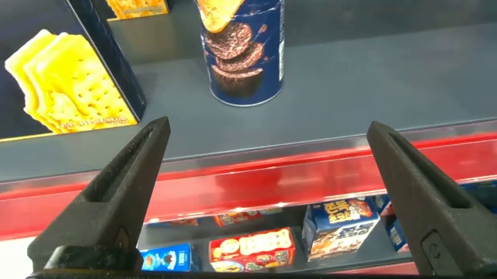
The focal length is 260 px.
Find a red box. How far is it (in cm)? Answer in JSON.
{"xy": [247, 253], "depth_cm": 44.6}
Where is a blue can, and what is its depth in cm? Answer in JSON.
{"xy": [242, 34], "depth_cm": 16.7}
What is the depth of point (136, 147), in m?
0.10
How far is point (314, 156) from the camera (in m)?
0.18
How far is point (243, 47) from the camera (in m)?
0.17
